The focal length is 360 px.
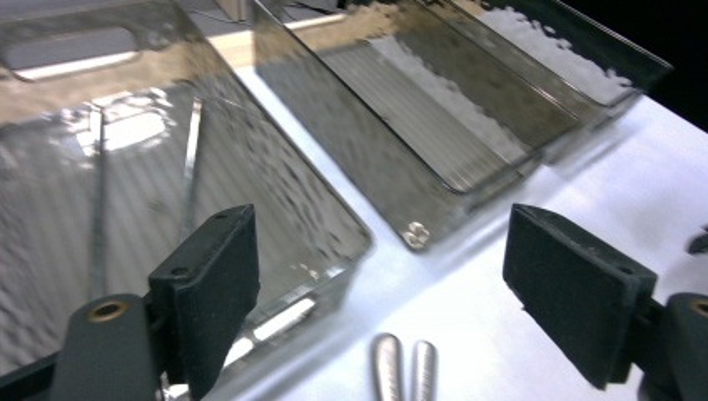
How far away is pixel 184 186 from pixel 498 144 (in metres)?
0.278

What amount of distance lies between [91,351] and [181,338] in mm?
14

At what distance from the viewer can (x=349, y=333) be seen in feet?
0.745

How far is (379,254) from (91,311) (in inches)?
8.44

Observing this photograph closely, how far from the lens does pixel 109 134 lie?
283 mm

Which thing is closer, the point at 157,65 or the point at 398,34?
the point at 157,65

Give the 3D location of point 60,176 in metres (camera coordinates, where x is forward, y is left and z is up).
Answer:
(0.254, 0.207, 0.017)

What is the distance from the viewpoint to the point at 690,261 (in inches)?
12.42

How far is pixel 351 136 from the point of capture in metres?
0.272

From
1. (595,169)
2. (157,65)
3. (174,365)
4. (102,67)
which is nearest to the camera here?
(174,365)

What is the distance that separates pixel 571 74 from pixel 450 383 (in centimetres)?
41.0

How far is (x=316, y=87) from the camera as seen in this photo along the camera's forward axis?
0.284 meters

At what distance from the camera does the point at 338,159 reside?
302 mm

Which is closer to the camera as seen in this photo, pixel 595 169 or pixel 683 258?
pixel 683 258

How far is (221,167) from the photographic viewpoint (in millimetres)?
282

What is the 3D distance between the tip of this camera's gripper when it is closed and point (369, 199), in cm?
17.4

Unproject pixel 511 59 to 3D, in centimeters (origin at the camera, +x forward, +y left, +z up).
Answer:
(34.3, -15.0, 13.5)

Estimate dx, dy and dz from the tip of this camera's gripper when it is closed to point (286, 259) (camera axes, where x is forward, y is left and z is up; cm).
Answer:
(13.2, 5.5, -3.2)

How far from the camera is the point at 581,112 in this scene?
1.027 ft

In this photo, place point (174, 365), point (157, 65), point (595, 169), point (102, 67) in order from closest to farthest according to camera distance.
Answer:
point (174, 365) → point (102, 67) → point (157, 65) → point (595, 169)

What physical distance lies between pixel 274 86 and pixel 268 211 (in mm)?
139

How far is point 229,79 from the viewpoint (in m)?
0.249

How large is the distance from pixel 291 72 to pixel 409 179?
14.8 cm

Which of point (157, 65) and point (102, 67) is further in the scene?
point (157, 65)

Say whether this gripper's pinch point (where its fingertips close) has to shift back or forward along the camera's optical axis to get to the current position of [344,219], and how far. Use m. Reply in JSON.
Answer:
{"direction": "forward", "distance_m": 0.082}

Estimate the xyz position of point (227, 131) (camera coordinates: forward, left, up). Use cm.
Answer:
(29.9, 10.4, 5.8)

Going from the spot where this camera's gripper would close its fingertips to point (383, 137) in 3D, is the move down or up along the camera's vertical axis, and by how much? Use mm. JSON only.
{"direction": "up", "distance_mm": 49}
